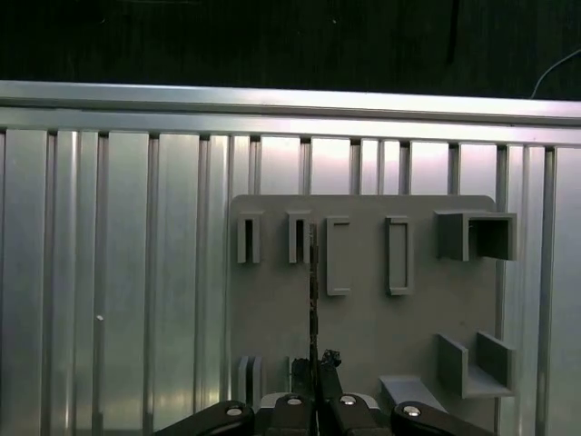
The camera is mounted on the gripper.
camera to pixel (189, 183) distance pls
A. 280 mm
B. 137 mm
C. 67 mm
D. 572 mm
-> A
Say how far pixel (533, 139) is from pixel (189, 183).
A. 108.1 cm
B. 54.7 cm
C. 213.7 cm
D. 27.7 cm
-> D
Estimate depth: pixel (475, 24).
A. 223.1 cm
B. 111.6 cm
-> B
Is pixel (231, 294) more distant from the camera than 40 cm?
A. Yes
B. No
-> B
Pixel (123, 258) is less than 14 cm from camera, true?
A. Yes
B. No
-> B
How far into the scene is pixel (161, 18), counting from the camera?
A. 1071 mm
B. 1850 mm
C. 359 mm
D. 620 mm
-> A
